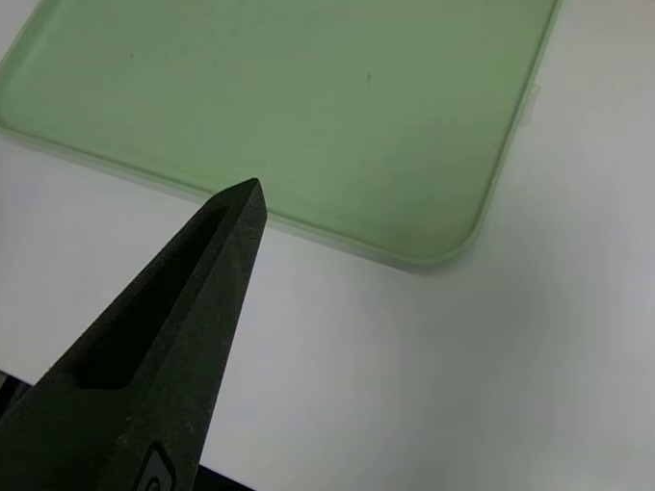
- What's the z-distance of the spot at pixel (645,400) from the camera?
- Roughly 11.9 inches.
- What's the straight distance from the spot at pixel (520,183) over to the spot at pixel (605,2)?
- Roughly 5.5 inches.
- Estimate the camera's range to the spot at pixel (541,55).
- Roughly 14.9 inches.
